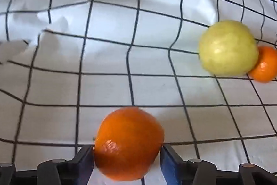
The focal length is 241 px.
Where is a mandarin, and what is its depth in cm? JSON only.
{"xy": [129, 143], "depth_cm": 13.0}
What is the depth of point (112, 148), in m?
0.129
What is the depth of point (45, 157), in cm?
16.4
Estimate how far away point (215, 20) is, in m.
0.247
